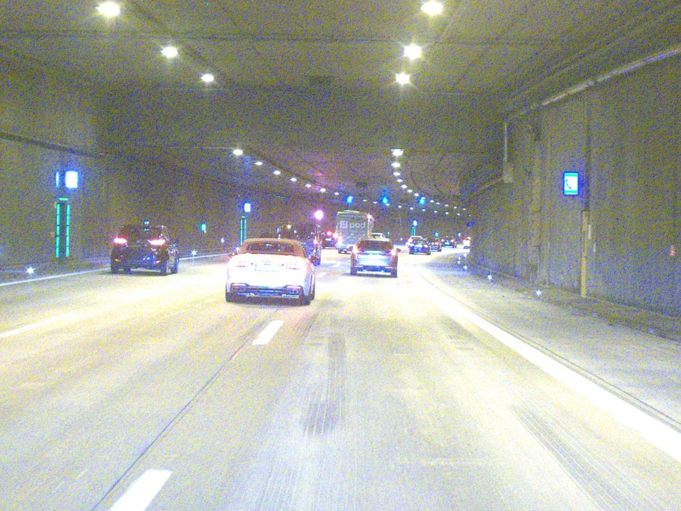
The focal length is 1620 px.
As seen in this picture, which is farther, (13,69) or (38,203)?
(38,203)

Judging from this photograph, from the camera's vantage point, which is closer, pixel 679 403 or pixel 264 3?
pixel 679 403

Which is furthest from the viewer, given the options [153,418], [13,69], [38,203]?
[38,203]

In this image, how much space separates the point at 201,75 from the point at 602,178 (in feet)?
71.1

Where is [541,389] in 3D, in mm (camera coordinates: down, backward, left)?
(1336, -16228, -2012)

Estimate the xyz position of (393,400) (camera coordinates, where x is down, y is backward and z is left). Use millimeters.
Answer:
(1338, -15125, -491)

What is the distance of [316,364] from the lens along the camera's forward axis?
61.7 feet

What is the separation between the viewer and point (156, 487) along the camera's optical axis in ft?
31.8

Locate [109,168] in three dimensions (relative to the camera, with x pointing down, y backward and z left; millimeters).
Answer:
(-3277, -61996, 8791)

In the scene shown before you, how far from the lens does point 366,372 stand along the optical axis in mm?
18107

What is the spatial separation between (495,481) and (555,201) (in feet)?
143

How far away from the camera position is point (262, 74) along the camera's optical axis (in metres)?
58.3

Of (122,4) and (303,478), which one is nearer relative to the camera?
(303,478)

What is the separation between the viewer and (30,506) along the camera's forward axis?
29.5ft

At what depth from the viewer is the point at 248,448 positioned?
11567 mm

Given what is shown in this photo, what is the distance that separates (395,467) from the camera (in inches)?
422

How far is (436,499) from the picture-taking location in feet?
31.3

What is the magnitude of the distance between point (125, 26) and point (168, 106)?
25.3 m

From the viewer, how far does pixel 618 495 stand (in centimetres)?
960

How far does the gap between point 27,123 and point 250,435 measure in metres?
36.8

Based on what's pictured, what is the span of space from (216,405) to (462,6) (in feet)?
67.6

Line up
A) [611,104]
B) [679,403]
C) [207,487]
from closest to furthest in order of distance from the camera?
[207,487], [679,403], [611,104]

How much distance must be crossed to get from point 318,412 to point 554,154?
132 feet
